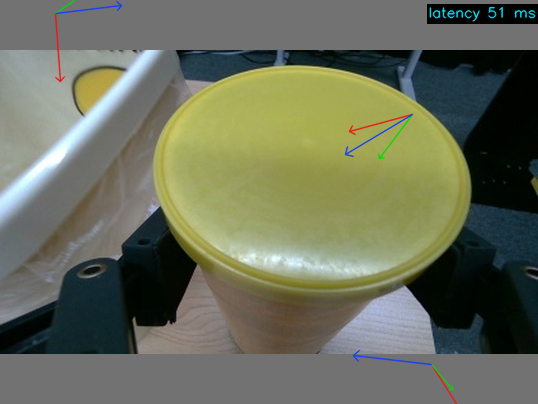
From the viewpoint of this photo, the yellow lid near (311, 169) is 71 millimeters away.
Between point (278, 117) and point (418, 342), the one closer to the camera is point (278, 117).
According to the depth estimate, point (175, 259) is 79 millimeters from the camera.
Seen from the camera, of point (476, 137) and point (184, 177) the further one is point (476, 137).
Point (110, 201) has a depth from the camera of 117 millimeters.
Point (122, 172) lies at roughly 121 millimeters from the camera.
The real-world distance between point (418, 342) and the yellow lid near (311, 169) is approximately 185 millimeters.
